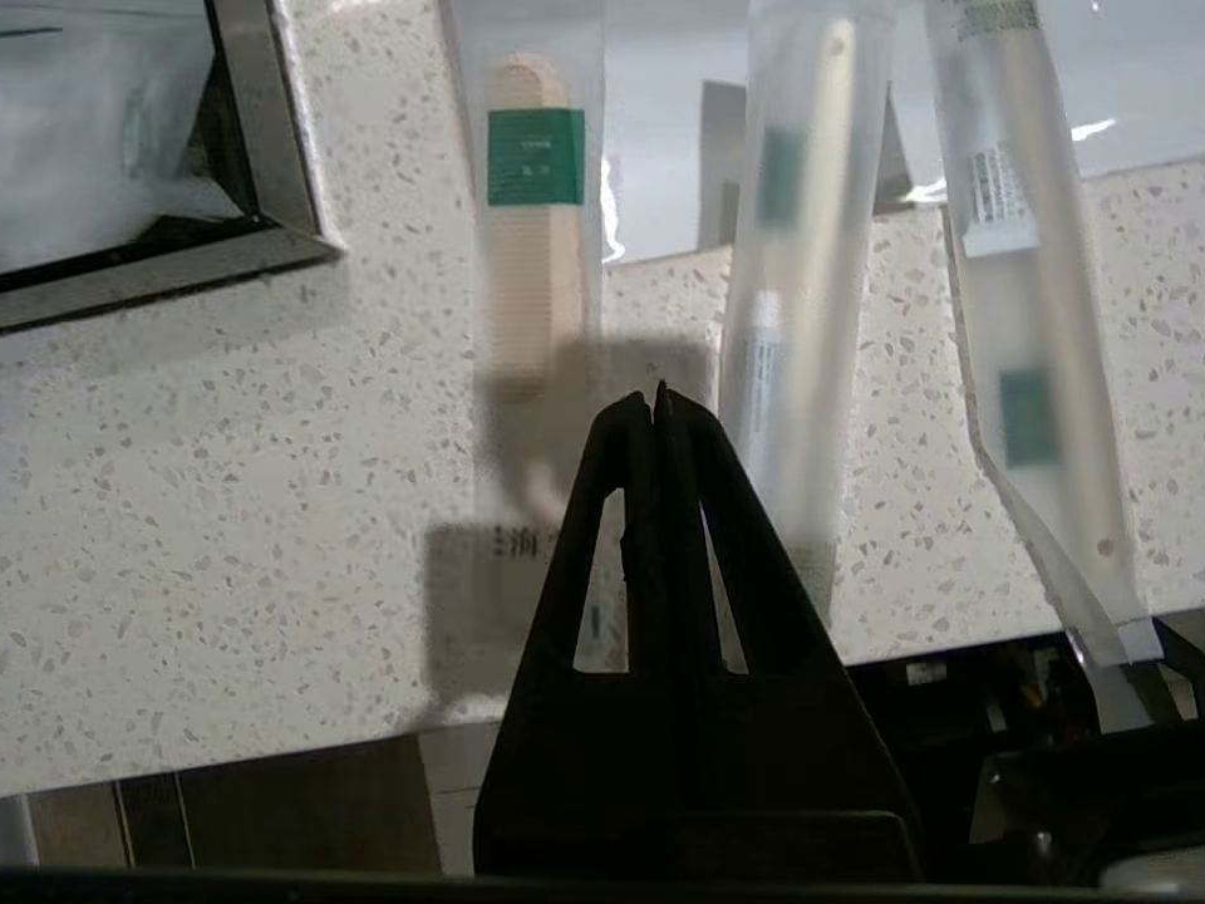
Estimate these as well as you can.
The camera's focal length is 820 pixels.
How wide must the gripper open to fit around the green label located at column 537, row 136?
Somewhere near 0.028 m.
Need depth of the green label located at column 537, row 136 from the camera.
Its depth is about 0.240 m.
